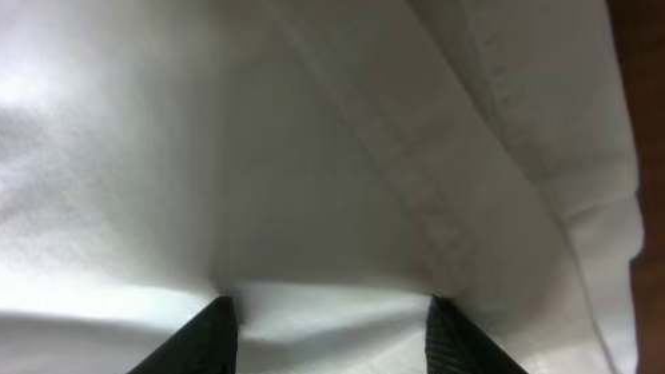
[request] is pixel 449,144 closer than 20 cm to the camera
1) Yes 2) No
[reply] 1
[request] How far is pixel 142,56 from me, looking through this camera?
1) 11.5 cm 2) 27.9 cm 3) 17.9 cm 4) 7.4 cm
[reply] 4
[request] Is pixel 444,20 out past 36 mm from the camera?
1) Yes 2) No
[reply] 1
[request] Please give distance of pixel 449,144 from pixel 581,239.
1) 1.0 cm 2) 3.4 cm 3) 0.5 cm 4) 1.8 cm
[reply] 2
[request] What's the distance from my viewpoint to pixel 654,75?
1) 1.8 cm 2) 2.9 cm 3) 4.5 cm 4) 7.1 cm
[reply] 4
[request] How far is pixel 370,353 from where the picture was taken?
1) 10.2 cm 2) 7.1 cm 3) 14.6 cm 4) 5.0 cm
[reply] 1
